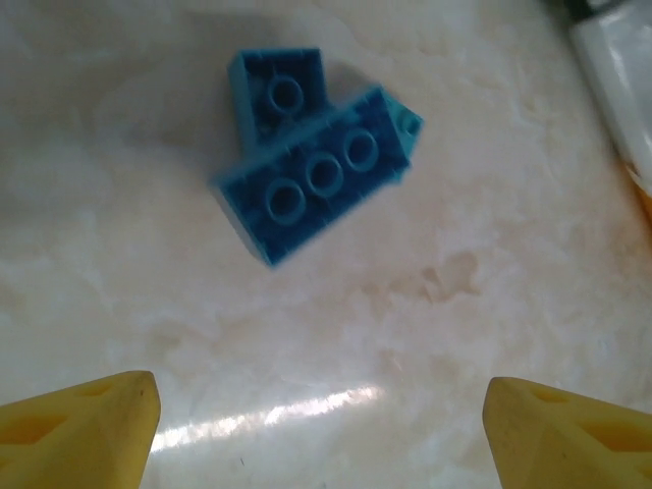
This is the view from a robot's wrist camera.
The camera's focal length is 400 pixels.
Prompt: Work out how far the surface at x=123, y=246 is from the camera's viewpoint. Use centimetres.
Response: 14.9 cm or so.

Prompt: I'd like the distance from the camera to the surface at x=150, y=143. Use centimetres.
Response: It's roughly 14.9 cm from the lens.

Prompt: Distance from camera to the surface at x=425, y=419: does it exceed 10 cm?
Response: Yes

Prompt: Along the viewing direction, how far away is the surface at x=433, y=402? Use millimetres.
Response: Somewhere near 224 mm.

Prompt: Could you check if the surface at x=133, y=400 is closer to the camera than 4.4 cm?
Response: No

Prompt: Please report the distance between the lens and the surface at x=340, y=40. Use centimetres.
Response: 17.6 cm from the camera.

